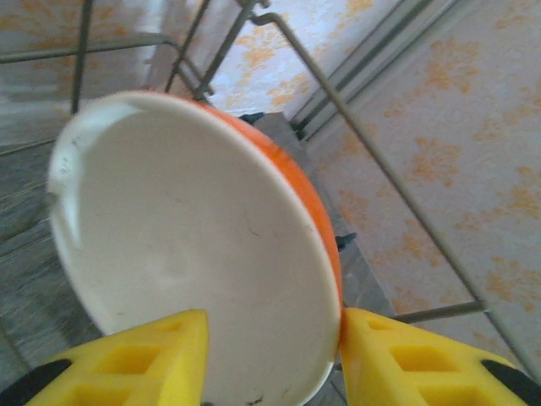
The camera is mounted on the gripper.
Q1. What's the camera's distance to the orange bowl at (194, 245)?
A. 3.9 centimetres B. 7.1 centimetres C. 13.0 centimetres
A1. C. 13.0 centimetres

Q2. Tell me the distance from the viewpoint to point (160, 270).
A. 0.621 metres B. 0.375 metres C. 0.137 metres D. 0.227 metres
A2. C. 0.137 metres

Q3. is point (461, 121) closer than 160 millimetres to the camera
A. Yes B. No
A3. B. No

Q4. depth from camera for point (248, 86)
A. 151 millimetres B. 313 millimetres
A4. B. 313 millimetres

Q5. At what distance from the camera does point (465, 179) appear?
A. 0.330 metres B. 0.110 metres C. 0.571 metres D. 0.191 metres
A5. A. 0.330 metres

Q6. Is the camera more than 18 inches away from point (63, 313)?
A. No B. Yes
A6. A. No

